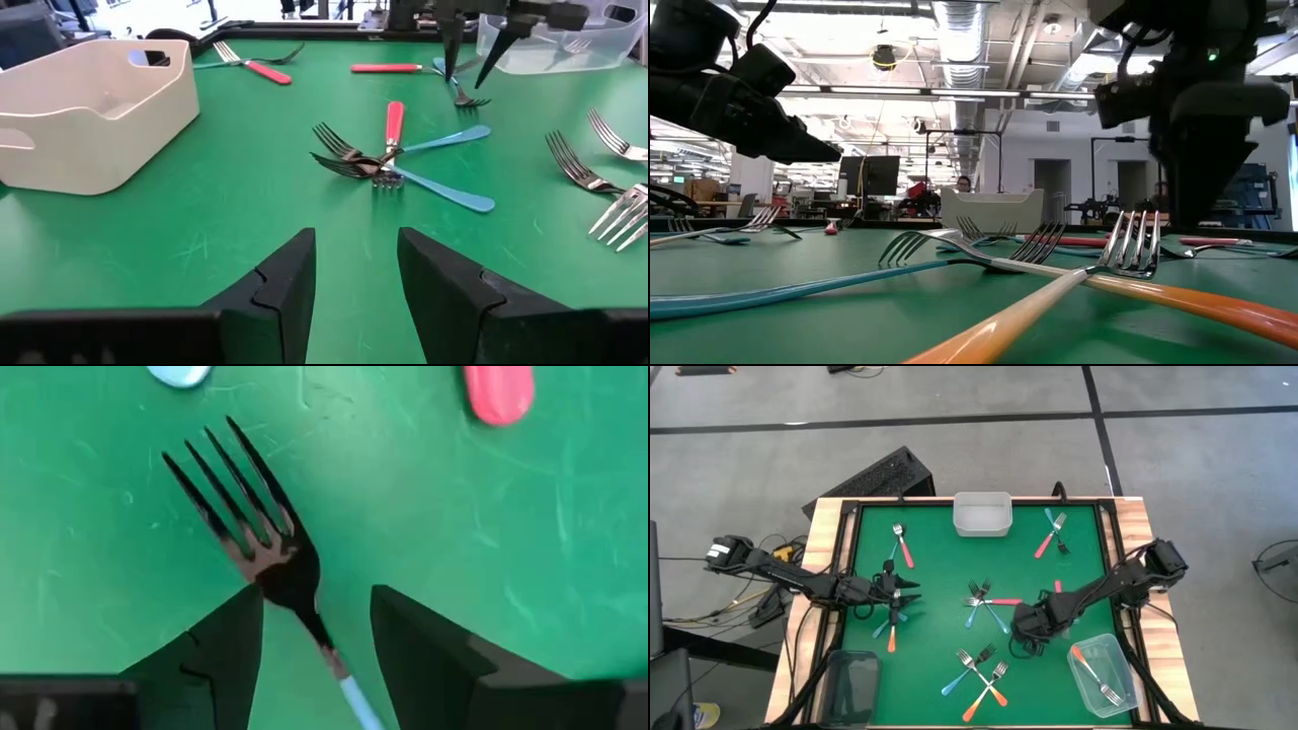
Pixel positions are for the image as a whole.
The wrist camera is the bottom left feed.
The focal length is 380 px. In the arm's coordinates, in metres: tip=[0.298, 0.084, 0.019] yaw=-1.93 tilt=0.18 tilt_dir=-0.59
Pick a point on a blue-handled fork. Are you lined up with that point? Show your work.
Blue-handled fork: pixel (283, 563)
Spot straight below the gripper: (311, 582)
Error right in the picture ≈ -0.010 m
Error up in the picture ≈ 0.007 m
Picture right, in the arm's axes = (cos(yaw), sin(yaw)) = (cos(-1.93), sin(-1.93)) = (-0.352, -0.936)
Picture up, in the arm's axes = (-sin(yaw), cos(yaw)) = (0.936, -0.352)
Move = error right × picture right + error up × picture up = -0.010 × (-0.352, -0.936) + 0.007 × (0.936, -0.352) = (0.010, 0.007) m
New position = tip + move = (0.298, 0.084) + (0.010, 0.007) = (0.308, 0.091) m
Length of the move = √(0.010² + 0.007²) = 0.012 m
Lined up (within 0.02 m)? 0.012 < 0.02, so yes
